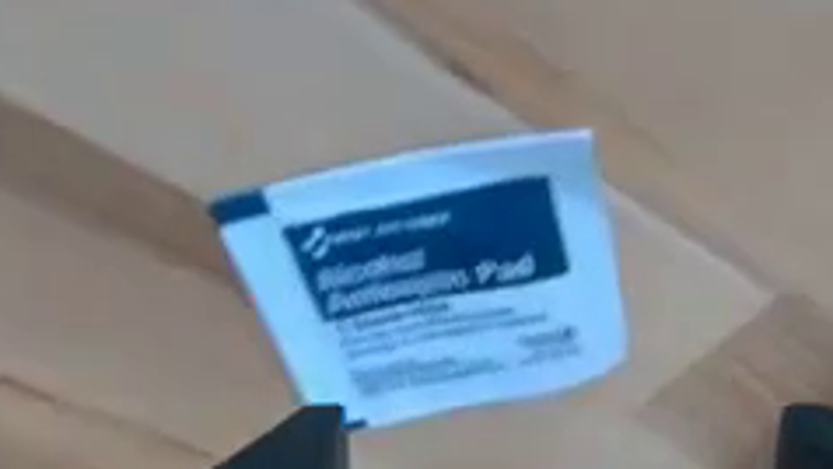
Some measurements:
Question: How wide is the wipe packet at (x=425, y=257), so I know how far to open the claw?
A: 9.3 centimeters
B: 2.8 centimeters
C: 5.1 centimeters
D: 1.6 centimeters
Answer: C

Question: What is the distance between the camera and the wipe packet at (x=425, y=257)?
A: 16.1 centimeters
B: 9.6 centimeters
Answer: A

